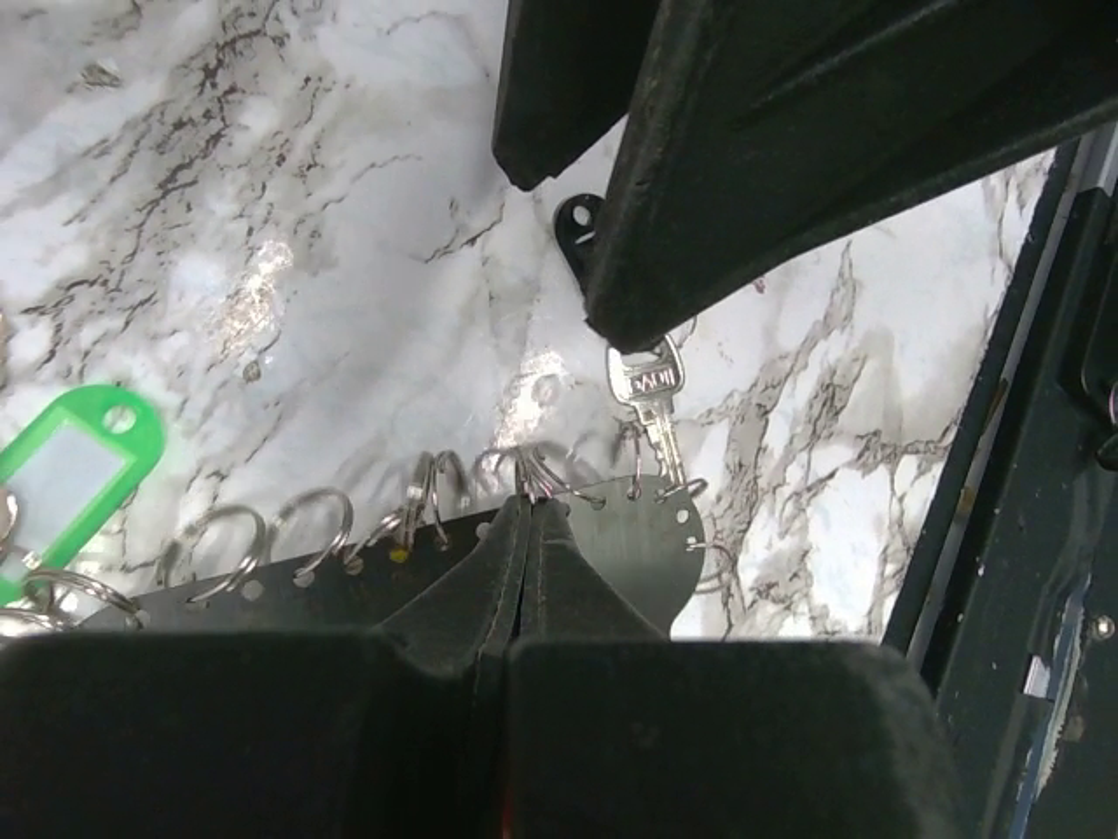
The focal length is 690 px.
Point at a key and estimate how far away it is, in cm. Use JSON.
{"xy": [647, 385], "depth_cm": 20.0}
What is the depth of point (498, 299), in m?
0.183
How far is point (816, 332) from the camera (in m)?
0.234
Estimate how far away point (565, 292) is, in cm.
19.2
